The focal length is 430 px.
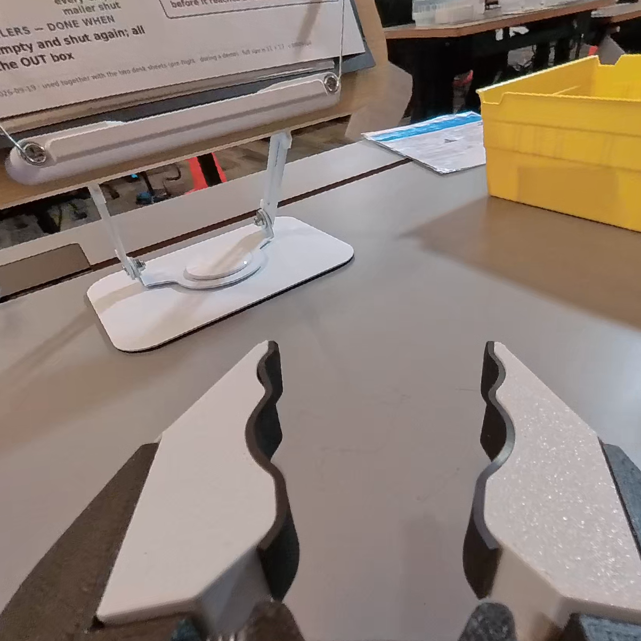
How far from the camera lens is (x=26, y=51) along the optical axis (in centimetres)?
27.8

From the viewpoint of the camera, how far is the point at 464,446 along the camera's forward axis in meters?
0.213

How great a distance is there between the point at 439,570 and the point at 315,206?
0.474m

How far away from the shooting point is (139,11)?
299mm

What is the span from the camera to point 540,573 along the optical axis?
0.056 metres

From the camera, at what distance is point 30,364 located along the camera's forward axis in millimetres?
375

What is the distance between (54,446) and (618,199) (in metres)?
0.473

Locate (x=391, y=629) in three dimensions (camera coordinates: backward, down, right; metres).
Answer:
(-0.148, 0.120, 0.027)

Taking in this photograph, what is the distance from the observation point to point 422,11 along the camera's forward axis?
241.2cm

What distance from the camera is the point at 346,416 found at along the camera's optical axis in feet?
0.824

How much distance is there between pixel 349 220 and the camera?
0.509m

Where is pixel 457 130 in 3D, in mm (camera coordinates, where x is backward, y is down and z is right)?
(-762, -317, 242)

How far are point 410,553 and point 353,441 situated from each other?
7.3cm

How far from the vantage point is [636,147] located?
13.29 inches

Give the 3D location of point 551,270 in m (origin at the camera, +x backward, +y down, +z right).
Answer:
(-0.341, -0.040, 0.193)
